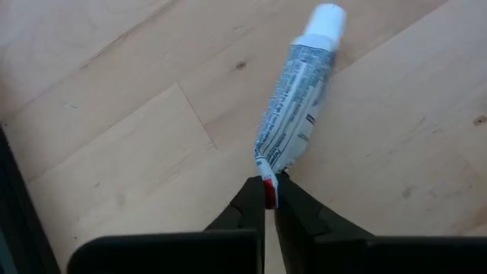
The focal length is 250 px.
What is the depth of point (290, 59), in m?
0.111
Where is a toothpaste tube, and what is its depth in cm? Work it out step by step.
Pixel: (295, 110)
Edge pixels: (272, 95), (317, 112)
Size in the image = √((317 − 272)² + (112 − 95)²) = 48 px
Actual size ≈ 2.2 cm
Distance from the camera = focal length × actual size / size in the image = 250 × 2.2 / 48 = 11.5 cm
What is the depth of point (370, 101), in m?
0.123
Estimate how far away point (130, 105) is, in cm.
14.4
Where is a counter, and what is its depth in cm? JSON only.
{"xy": [114, 114], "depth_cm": 14.5}
